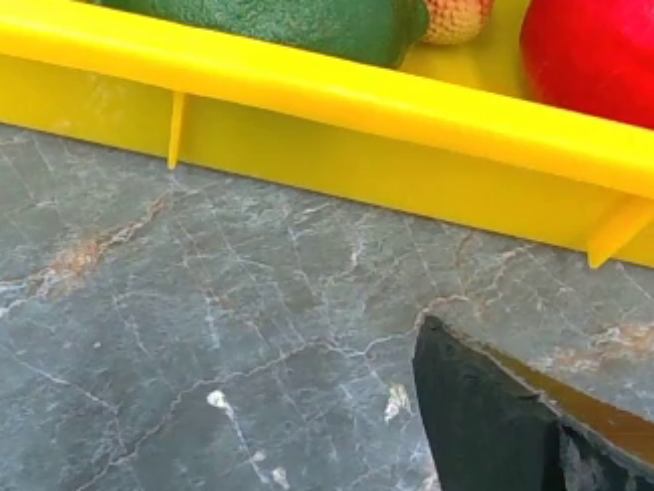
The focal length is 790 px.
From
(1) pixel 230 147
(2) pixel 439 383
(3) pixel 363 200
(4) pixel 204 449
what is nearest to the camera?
(2) pixel 439 383

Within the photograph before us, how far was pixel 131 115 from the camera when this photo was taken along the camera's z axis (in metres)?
0.21

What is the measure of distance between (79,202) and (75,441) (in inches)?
2.78

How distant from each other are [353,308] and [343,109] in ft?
0.21

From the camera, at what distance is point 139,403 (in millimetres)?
200

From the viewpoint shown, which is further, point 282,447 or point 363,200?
point 363,200

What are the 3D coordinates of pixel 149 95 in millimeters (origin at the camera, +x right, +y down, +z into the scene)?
(-46, -39, 200)

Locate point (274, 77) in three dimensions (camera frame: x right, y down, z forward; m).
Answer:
(-0.012, -0.038, 0.180)

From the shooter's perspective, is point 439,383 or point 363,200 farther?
point 363,200

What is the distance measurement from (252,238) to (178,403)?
5.4 cm

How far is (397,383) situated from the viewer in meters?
0.22

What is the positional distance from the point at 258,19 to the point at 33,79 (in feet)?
0.20

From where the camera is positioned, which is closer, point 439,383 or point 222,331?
point 439,383

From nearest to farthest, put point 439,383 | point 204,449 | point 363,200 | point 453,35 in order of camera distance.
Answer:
point 439,383
point 204,449
point 363,200
point 453,35

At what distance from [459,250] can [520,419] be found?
0.14 meters

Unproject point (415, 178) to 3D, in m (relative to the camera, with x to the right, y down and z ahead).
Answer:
(0.023, -0.018, 0.221)

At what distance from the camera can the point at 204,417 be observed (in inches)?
7.95

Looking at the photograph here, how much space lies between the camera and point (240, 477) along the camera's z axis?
0.20m

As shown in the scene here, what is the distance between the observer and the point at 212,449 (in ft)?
0.65

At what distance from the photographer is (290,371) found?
0.701 ft

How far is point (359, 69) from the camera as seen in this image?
18.5cm

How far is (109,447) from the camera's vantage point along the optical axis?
0.631 feet

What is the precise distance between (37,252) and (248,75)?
8.2cm
